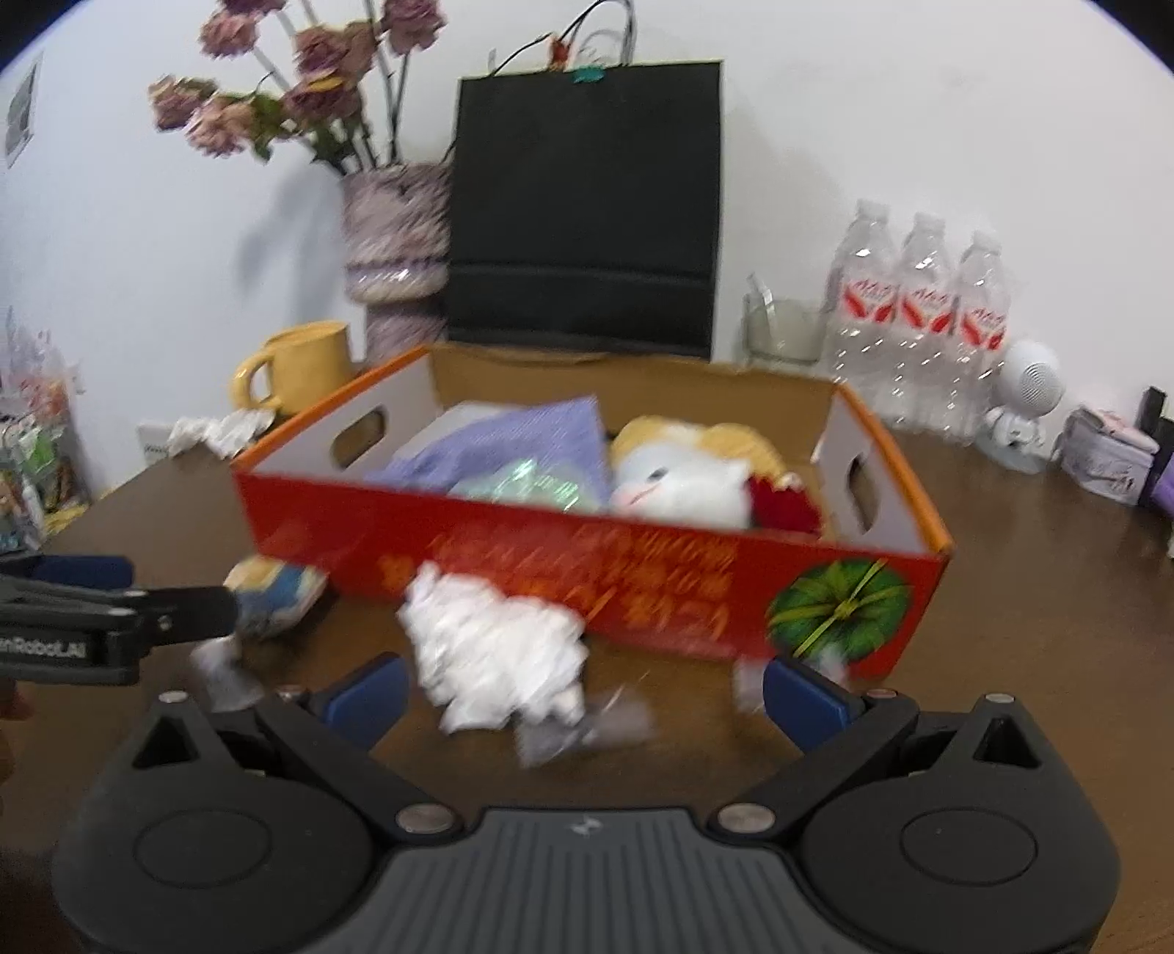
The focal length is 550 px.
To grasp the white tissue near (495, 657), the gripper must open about 0.07 metres.
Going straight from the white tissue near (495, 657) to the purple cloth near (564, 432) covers 0.15 metres.
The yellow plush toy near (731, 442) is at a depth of 0.29 metres.
